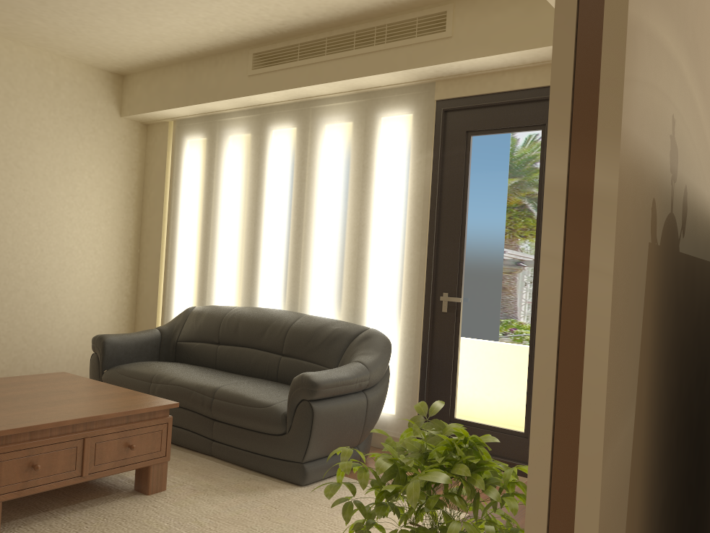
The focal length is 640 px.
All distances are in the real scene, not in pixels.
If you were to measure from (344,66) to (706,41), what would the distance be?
10.9 feet

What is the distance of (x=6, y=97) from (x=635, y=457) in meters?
5.68

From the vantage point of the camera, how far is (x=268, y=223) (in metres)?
5.32

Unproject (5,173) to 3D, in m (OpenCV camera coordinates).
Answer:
(-2.92, -0.78, 5.34)

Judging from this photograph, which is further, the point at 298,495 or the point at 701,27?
the point at 298,495

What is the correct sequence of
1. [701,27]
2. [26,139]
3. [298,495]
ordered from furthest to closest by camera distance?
[26,139]
[298,495]
[701,27]

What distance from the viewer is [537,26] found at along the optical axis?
371 centimetres

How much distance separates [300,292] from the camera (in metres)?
5.08

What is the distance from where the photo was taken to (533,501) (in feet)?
3.25

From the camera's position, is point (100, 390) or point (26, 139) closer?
point (100, 390)

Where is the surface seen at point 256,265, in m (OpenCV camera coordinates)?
(-0.83, -0.01, 5.38)

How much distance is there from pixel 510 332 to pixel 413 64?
185 centimetres

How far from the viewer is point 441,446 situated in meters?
1.38

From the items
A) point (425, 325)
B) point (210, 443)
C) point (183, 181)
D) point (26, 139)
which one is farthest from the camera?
point (183, 181)

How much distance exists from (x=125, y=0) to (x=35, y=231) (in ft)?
7.48

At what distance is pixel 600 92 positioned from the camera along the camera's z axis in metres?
0.96

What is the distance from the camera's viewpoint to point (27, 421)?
2901 millimetres

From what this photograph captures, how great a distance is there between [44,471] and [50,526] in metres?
0.25

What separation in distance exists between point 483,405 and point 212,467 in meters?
1.76

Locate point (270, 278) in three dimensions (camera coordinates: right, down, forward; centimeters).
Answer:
(-70, 10, 528)

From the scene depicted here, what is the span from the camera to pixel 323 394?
3683 millimetres

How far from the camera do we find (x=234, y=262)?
18.2 ft

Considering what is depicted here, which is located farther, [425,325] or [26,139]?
[26,139]
